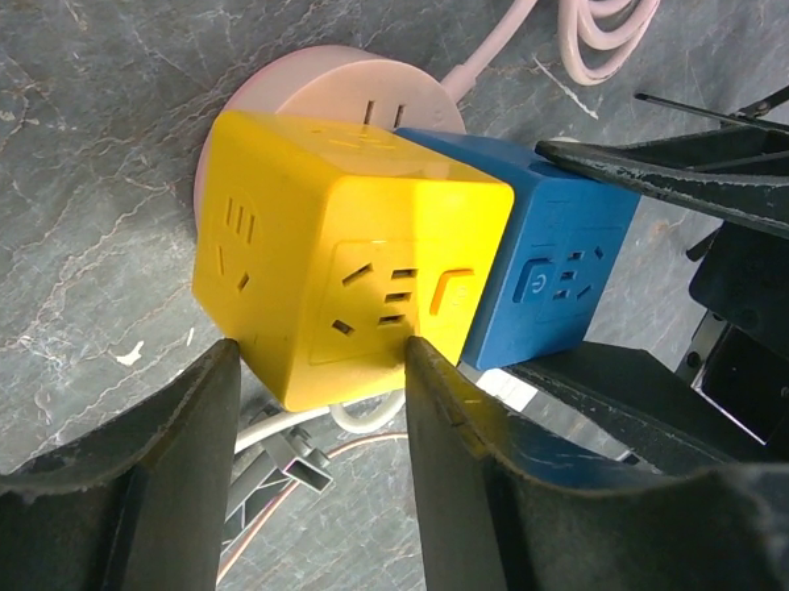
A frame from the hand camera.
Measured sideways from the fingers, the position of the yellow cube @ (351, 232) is 0.007 m to the right.
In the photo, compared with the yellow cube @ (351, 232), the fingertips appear lower.
